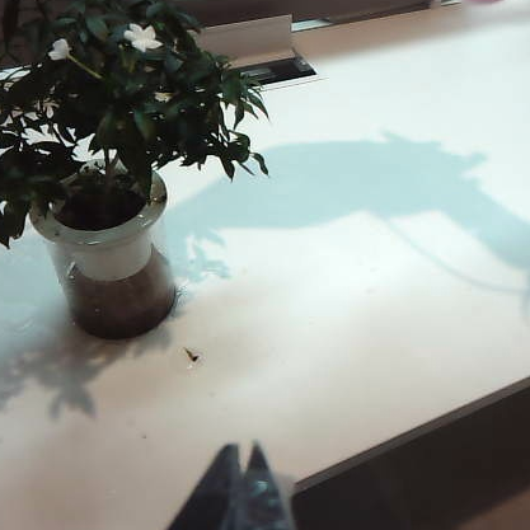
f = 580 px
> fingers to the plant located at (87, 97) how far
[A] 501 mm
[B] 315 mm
[B]
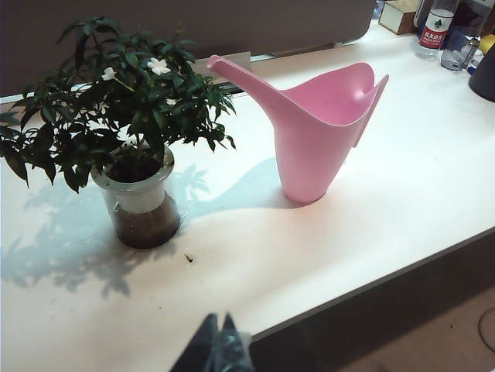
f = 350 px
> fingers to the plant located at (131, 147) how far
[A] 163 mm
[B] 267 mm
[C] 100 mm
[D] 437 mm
[D]
